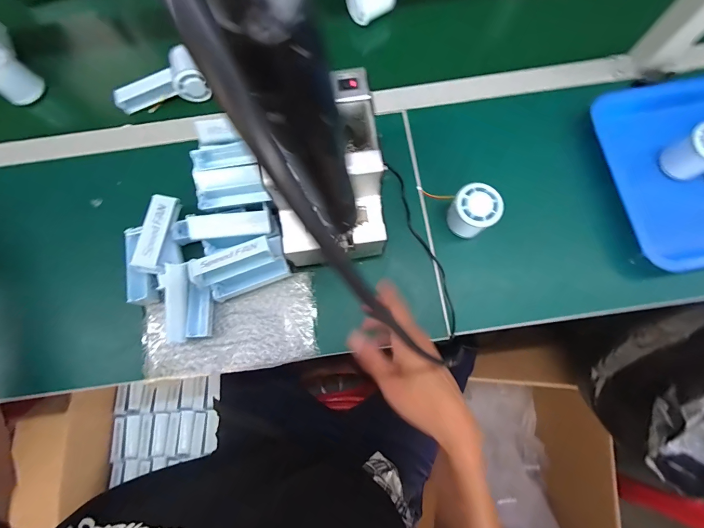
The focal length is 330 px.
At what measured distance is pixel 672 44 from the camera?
1.500 ft

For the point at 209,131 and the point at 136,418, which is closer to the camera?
the point at 209,131

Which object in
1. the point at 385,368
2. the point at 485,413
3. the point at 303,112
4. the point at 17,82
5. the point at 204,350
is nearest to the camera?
the point at 303,112

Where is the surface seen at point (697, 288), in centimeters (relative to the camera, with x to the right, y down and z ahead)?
(45.9, 3.2, 43.3)

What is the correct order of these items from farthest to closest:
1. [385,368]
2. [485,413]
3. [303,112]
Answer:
[485,413] → [385,368] → [303,112]

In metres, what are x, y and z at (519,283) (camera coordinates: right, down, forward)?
(0.234, 0.027, 0.456)

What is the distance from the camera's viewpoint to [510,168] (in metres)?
0.493

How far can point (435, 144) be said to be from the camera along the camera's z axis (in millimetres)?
504

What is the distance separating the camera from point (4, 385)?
413 mm

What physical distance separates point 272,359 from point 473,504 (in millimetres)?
270

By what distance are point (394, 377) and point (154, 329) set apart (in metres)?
0.330

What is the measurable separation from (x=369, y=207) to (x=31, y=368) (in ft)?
1.605

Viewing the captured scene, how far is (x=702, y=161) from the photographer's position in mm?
449

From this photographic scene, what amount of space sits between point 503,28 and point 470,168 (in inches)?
26.89

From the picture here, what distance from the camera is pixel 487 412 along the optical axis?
1.015 m

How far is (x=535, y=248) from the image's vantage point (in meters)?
0.467

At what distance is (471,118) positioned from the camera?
0.507 meters

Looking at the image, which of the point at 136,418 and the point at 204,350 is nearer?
the point at 204,350

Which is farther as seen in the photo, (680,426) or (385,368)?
(680,426)

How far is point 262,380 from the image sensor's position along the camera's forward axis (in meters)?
0.722

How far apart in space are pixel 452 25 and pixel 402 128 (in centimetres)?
35.3

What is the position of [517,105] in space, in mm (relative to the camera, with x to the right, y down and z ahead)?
(252, -242, 499)

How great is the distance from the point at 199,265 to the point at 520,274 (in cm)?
43.1
